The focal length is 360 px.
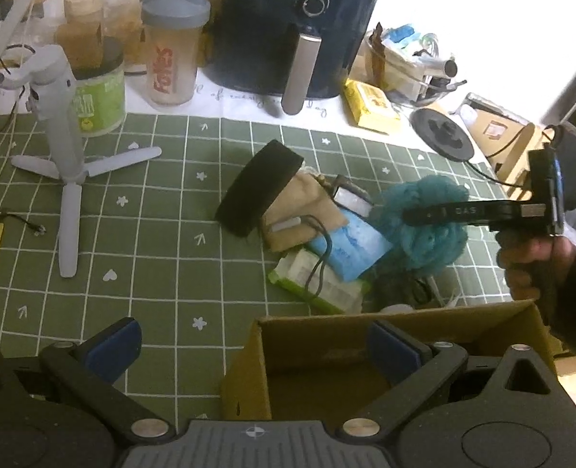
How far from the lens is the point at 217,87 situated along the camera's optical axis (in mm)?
568

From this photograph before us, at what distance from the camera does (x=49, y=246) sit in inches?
13.35

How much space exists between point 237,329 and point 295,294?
0.08 metres

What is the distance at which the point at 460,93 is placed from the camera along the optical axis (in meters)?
1.01

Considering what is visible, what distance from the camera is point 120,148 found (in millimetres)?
441

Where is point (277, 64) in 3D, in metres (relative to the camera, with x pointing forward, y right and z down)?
(0.520, -0.012, -0.268)

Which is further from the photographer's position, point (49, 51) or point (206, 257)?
point (206, 257)

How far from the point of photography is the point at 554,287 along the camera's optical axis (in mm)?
285

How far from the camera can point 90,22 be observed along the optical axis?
0.32m

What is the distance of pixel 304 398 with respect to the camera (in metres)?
0.33

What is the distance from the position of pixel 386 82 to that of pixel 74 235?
2.059ft

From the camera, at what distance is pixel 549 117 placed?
1.08 metres

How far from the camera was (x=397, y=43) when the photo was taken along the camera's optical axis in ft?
1.87

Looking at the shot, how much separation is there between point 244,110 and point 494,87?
94.3 cm

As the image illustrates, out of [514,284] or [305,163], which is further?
[305,163]

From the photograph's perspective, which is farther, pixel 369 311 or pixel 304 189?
pixel 304 189

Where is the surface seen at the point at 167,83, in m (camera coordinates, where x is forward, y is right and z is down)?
(0.458, -0.168, -0.217)

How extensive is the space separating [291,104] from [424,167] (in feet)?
0.88

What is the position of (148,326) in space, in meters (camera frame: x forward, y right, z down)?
(0.330, -0.139, 0.094)

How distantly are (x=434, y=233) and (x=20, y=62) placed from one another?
727 millimetres

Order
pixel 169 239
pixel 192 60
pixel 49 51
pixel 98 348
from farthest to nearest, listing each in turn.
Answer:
pixel 192 60 > pixel 169 239 > pixel 49 51 > pixel 98 348

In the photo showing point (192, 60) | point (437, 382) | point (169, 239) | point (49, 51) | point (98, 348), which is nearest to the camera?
point (437, 382)

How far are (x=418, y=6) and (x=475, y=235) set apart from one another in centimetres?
64.5
